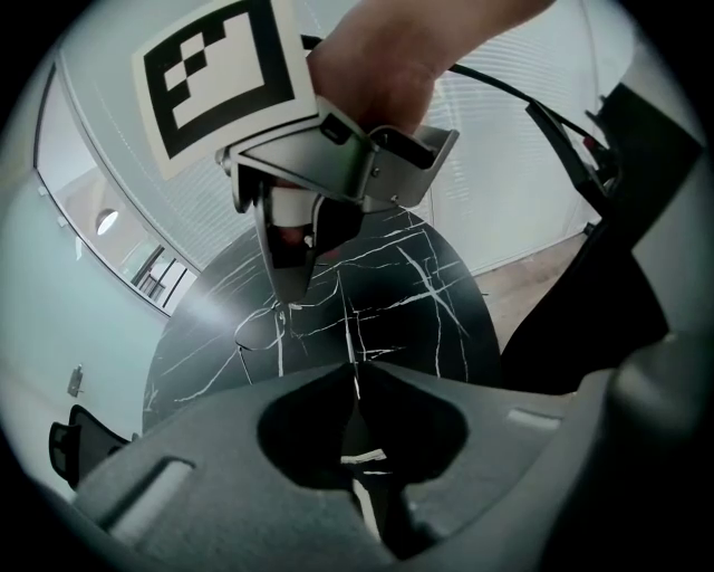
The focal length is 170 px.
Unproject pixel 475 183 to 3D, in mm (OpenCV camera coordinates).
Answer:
(482, -392, 531)

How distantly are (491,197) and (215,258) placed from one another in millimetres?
1150

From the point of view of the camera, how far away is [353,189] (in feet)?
0.28

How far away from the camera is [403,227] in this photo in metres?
0.23

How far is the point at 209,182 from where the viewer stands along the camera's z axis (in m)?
0.42

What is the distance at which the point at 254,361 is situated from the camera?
180 mm

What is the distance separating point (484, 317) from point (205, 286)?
619 millimetres

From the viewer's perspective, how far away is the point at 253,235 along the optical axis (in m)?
0.46

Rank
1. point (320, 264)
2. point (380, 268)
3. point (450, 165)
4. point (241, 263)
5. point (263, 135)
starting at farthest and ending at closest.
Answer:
point (450, 165)
point (241, 263)
point (320, 264)
point (380, 268)
point (263, 135)

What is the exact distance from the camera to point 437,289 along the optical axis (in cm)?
15.4

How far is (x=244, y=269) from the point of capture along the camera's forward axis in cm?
33.9

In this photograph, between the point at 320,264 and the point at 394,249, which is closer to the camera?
the point at 394,249

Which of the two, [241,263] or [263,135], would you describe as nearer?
[263,135]

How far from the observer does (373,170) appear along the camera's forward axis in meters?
0.10

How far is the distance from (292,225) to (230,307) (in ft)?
0.89

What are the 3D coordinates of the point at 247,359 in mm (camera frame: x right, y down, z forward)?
(-140, 101, 187)

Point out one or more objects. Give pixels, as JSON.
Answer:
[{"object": "glasses", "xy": [258, 330]}]

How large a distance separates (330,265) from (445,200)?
609mm
